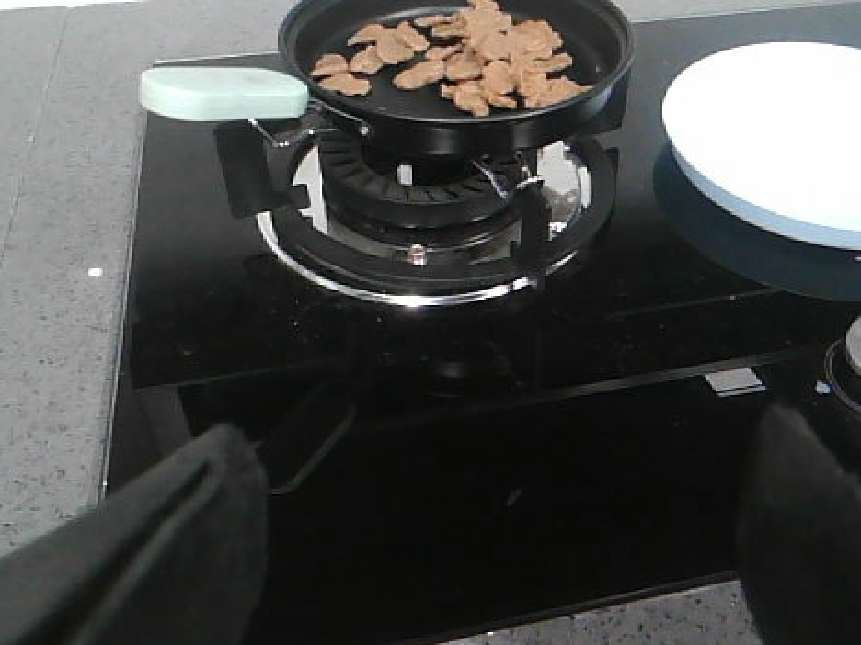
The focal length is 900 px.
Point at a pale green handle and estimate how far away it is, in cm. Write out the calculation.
Pixel: (173, 90)
Edge pixels: (140, 93), (308, 93)
Span in pixels = 308 − 140 = 168 px
Physical span ≈ 6.2 cm
Distance from the camera = focal length × physical span ÷ span in pixels = 900 × 6.2 ÷ 168 = 33.2 cm
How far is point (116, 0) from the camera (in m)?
0.641
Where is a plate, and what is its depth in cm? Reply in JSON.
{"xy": [839, 146], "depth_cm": 51.1}
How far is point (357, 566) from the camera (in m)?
0.314
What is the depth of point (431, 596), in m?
0.306
